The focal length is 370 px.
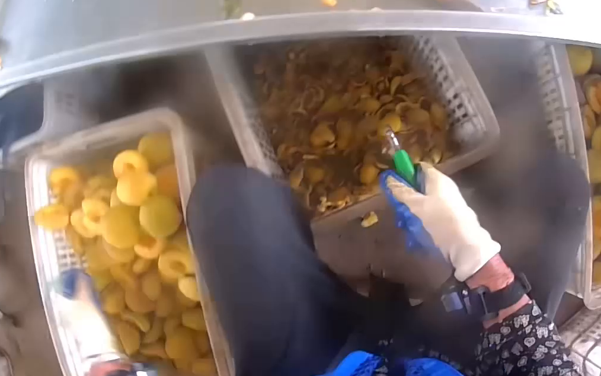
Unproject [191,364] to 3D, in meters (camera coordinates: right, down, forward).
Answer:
(-0.221, 0.369, 0.668)

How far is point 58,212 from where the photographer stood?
569 mm

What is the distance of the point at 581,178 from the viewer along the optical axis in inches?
11.89

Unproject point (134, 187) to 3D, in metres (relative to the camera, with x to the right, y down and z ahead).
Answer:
(-0.252, 0.002, 0.514)

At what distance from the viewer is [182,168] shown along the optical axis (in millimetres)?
510

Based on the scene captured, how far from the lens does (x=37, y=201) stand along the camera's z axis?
56.9 cm

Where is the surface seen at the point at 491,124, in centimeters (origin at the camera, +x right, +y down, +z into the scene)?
(27.9, -8.7, 47.4)

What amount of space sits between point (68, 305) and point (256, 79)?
59.2 centimetres

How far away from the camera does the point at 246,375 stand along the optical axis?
397 mm

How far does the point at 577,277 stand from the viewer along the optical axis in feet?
1.563

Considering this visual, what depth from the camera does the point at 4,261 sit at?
3.024ft

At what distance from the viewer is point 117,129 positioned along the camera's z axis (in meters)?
0.554

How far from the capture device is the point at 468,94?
0.495 metres

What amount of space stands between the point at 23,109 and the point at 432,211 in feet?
2.847
